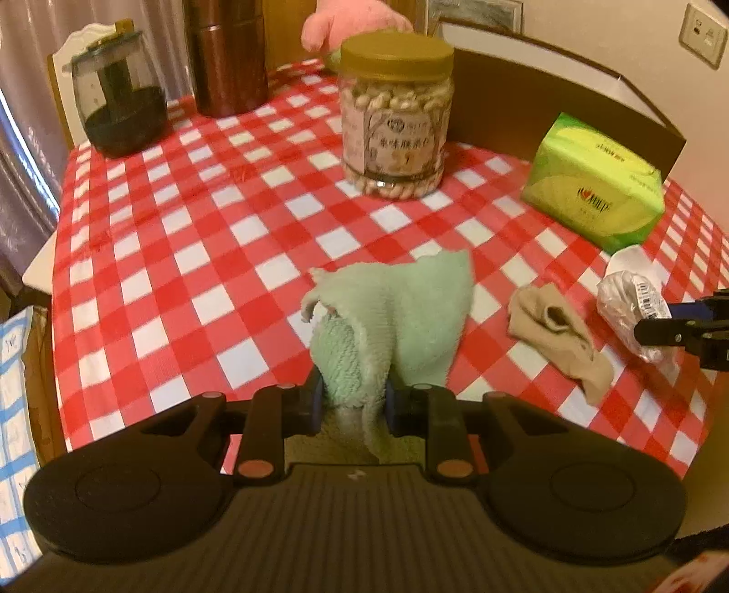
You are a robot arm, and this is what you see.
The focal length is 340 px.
Measure how far the spot at pixel 555,199 and the spot at pixel 216,28 are from each other. I need it in centimeters. -> About 43.9 centimeters apart.
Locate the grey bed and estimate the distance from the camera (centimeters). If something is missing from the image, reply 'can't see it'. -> can't see it
Locate a bunched pale-green terry cloth and estimate the distance from the camera (centimeters). If something is missing from the image, reply 'can't see it'. -> 396,314, 16.0 centimeters
Which of the spot at pixel 148,242 and the spot at pixel 277,173 is at the front, depth-wise? -> The spot at pixel 148,242 is the nearer one.
